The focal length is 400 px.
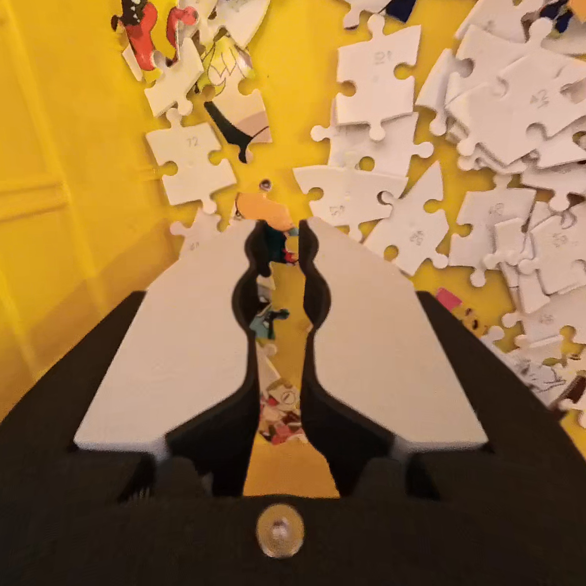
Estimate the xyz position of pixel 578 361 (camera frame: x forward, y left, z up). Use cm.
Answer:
(16.0, -11.0, -2.5)

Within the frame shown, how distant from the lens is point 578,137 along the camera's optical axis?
13.2 centimetres

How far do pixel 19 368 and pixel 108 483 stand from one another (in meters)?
0.050

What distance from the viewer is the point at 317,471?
174 mm

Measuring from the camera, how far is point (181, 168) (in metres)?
0.144

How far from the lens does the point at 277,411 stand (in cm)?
18.0

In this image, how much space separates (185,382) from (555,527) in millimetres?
59

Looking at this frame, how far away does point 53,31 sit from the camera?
10.4 centimetres

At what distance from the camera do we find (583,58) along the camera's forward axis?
123 mm

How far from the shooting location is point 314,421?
0.247 ft

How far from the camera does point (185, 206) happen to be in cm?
15.3

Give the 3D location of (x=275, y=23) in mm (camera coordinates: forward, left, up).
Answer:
(126, 6, 92)

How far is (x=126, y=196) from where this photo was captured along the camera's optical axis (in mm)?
132

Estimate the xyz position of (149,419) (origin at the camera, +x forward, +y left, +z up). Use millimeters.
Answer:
(68, 24, -20)

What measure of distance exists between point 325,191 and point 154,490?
110 mm
